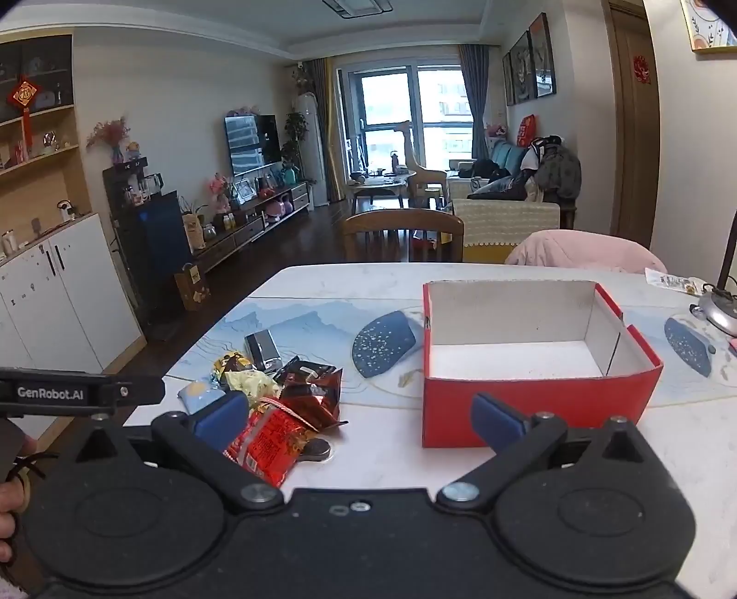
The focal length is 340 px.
Judging by depth only, is pixel <461, 501> nearer to the viewer than pixel <295, 124>? Yep
In three-dimensional space, how far apart are pixel <590, 72> and pixel <461, 501>? About 247 cm
From the camera's viewpoint, is pixel <539, 191> closer in than pixel <257, 294>? Nope
At what distance from the camera does pixel <315, 136> appear? About 437 cm
Tell me the distance from the viewpoint to pixel <590, 72>. About 137 cm
What's the straight distance from pixel <295, 124> over to pixel <201, 457>? About 493 cm
How far is pixel <201, 457> from me, looking through this camera? About 7 cm
